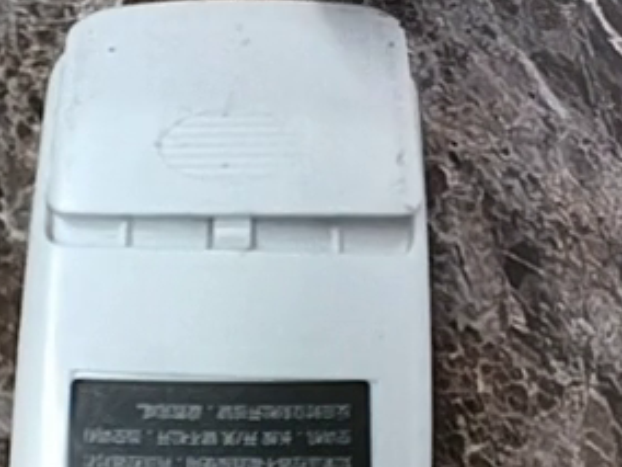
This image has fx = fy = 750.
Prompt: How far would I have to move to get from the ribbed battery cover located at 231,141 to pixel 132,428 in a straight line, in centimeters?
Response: Best guess: 4 centimeters.

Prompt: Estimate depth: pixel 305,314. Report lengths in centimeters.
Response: Looks like 9 centimeters.

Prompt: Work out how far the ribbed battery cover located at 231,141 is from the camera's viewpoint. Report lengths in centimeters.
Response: About 10 centimeters.

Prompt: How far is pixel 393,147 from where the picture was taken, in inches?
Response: Its depth is about 4 inches.

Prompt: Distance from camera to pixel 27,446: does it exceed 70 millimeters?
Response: yes

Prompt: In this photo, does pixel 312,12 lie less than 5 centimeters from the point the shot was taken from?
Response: no

